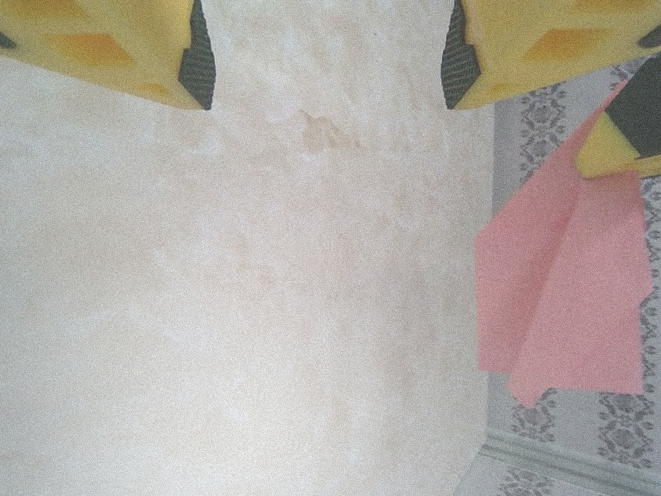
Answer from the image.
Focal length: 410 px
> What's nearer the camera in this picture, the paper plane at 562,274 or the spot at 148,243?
The spot at 148,243
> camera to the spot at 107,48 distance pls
Around 72 mm
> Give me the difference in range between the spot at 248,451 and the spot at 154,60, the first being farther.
Around 165 mm
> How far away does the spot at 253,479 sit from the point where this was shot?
Around 237 mm
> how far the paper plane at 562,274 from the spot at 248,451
Around 218 mm
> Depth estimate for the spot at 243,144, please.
Around 224 mm
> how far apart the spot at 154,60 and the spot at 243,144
Around 160 mm
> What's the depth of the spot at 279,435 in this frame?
Around 255 mm
